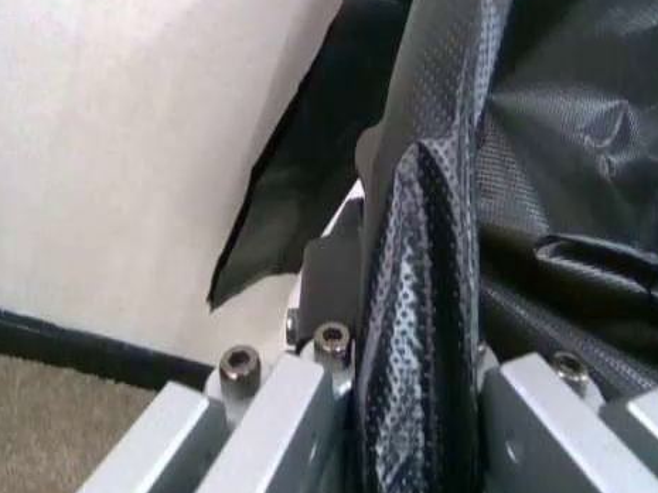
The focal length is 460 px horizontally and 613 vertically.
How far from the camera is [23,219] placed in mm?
394

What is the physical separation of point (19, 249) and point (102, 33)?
0.607 ft

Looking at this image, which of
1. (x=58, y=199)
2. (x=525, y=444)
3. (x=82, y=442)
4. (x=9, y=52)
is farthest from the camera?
(x=82, y=442)

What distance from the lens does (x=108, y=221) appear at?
0.41 metres

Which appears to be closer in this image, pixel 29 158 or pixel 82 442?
pixel 29 158

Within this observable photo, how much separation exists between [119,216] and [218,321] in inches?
5.64

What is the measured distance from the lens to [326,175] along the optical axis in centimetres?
37.6

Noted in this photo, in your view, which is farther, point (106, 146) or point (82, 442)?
point (82, 442)

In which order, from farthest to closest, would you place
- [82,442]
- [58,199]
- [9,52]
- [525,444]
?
[82,442] > [58,199] > [9,52] > [525,444]

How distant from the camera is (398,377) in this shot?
0.276 ft

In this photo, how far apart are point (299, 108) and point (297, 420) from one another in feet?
0.78

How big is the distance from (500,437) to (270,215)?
29.4cm

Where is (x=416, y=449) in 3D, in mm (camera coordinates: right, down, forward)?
(16, 28, 85)

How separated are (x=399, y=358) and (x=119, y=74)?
0.33 m

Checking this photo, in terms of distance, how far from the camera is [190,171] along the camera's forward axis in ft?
1.30

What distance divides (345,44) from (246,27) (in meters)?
0.10

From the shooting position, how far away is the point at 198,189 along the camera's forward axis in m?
0.41

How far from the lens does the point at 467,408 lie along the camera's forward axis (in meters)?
0.09

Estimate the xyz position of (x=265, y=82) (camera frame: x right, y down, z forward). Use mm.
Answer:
(-50, -98, 364)

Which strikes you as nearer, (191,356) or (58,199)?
(58,199)

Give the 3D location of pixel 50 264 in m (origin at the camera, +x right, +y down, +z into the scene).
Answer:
(-0.258, 0.013, 0.424)

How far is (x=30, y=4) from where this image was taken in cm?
30.5

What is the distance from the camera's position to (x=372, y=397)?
85mm
